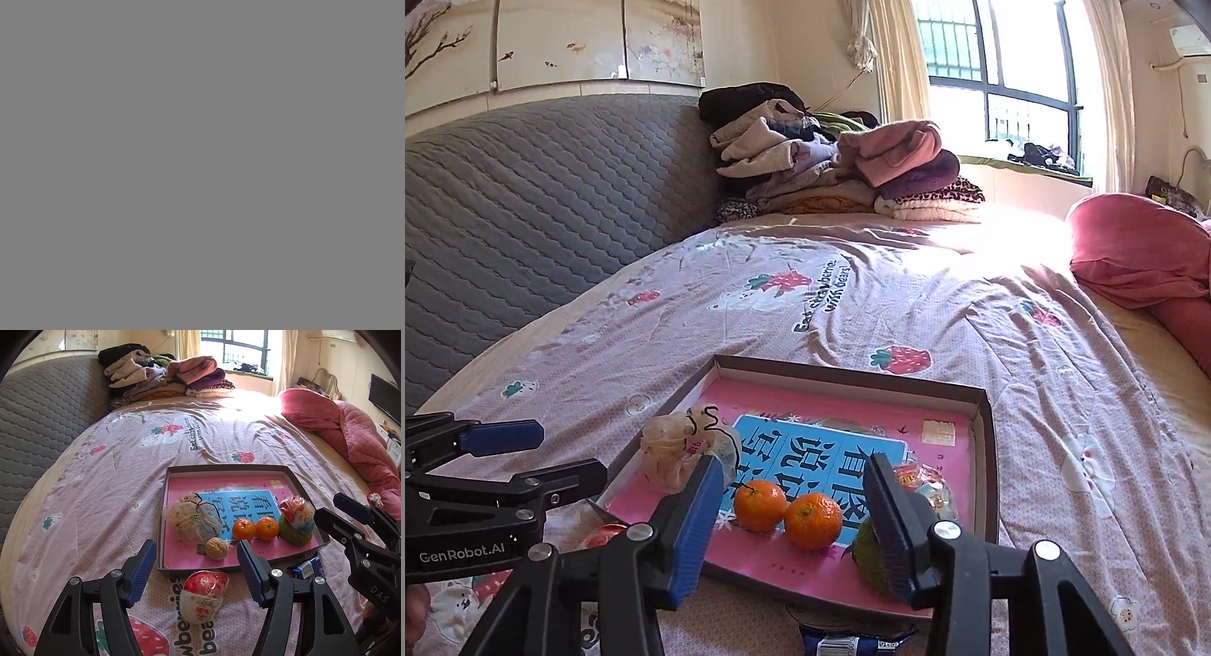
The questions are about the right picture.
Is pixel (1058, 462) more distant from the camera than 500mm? no
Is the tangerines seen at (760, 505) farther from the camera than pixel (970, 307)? no
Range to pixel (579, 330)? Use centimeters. 54.7cm
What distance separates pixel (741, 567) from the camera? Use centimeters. 20.0cm
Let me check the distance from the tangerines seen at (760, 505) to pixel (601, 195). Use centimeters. 96.2cm
